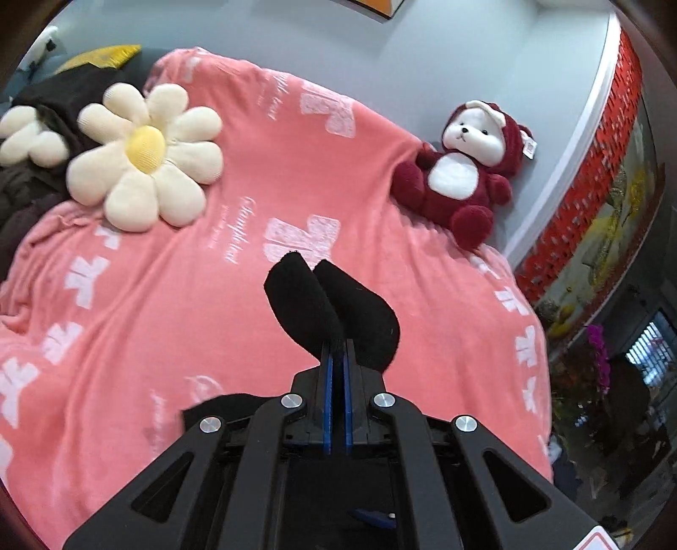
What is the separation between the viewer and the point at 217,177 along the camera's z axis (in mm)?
693

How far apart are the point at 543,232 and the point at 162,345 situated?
1.163 m

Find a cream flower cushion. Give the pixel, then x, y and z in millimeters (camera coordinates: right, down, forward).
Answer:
(144, 157), at (-522, -338, 493)

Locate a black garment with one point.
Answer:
(330, 309)

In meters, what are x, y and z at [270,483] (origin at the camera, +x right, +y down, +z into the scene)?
(-0.015, 0.044, 0.044)

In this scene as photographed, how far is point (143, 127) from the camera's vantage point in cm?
48.5

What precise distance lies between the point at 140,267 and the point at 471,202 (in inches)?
38.08

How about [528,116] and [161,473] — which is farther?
[528,116]

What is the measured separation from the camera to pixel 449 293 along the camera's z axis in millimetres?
699

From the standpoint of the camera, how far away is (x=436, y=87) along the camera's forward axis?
2.777ft

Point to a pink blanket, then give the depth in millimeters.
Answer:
[169, 317], 366 millimeters

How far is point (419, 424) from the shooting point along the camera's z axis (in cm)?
6.5

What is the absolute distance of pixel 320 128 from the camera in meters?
0.790

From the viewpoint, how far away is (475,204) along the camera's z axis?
78.6cm

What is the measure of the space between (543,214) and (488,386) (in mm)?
650

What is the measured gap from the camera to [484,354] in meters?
0.571

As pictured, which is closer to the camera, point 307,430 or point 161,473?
point 161,473

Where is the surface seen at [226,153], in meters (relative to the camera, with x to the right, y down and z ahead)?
(-0.360, -0.413, 0.705)

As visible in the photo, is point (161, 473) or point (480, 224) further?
point (480, 224)

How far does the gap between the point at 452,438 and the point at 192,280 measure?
1.679 ft
